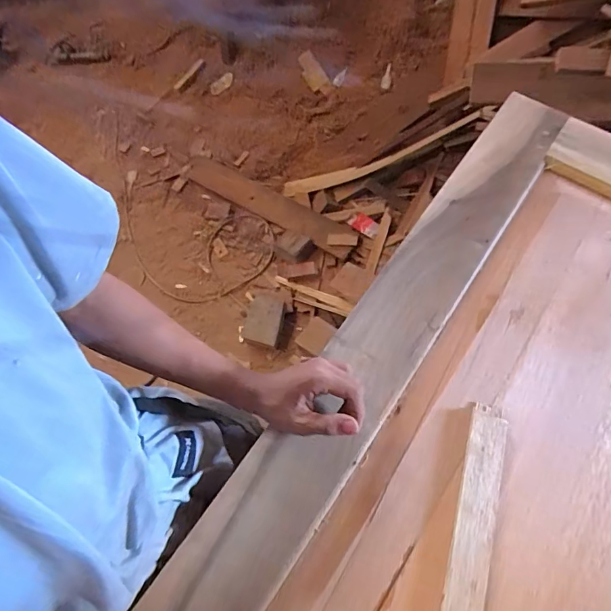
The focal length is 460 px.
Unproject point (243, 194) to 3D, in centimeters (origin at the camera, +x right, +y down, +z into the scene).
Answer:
(-25.3, -45.4, 186.9)

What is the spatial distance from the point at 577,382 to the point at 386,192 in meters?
1.28

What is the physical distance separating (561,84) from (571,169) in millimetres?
481

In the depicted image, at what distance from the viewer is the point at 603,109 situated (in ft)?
3.31

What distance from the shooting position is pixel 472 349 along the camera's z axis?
551 mm

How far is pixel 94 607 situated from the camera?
1.088 feet

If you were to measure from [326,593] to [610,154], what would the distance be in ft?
2.27

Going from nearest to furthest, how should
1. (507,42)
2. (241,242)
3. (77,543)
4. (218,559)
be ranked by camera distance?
(77,543) < (218,559) < (507,42) < (241,242)

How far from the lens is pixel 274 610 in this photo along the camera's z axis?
438mm

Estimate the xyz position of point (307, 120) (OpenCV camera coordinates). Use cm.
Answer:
(1.0, -80.8, 200.1)

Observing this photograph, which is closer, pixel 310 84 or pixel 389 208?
pixel 389 208

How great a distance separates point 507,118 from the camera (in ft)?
2.24

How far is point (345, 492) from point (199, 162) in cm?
176.2

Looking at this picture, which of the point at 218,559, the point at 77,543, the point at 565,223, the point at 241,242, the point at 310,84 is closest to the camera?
the point at 77,543

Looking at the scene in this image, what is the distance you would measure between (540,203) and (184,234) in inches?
56.07

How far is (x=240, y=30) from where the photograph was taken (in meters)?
2.11

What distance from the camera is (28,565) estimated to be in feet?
0.95

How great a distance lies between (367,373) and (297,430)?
0.374 feet

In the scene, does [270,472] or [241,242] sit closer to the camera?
[270,472]

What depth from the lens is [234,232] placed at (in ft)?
5.95

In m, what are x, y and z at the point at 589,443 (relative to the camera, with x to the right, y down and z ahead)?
(0.308, 0.149, 0.496)

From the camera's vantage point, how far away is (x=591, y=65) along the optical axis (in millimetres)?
929

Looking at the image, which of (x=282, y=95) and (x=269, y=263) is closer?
(x=269, y=263)
